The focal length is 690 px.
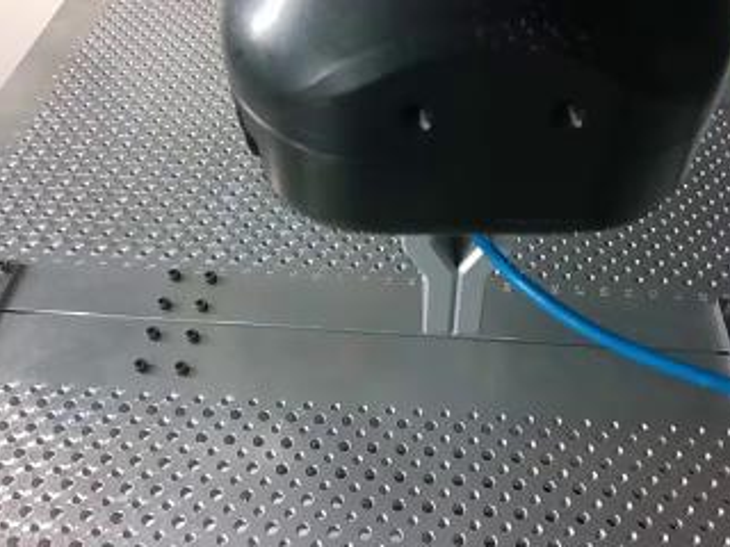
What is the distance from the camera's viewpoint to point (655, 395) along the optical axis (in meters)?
0.50

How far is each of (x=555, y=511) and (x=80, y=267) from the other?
0.42 meters

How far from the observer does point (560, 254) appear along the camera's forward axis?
59.3 centimetres

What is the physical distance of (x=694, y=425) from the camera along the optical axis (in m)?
0.48

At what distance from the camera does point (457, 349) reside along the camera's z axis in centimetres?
53.0

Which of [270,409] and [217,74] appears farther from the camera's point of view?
[217,74]

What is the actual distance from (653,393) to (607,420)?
0.146 feet

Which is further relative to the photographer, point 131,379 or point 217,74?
point 217,74

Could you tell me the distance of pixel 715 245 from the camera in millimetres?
595

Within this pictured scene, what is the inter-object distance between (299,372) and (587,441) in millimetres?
213

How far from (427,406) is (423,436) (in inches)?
0.94

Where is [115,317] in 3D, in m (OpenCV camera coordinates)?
(-0.197, 0.035, 0.559)

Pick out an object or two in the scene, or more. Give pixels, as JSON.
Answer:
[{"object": "blue cable", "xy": [639, 352]}]

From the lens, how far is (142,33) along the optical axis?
838 mm

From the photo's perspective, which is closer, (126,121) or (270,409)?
(270,409)

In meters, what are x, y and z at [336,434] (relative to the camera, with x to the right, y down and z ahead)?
(-0.020, 0.114, 0.488)

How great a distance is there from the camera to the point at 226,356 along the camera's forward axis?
531 millimetres

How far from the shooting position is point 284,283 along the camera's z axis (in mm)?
578
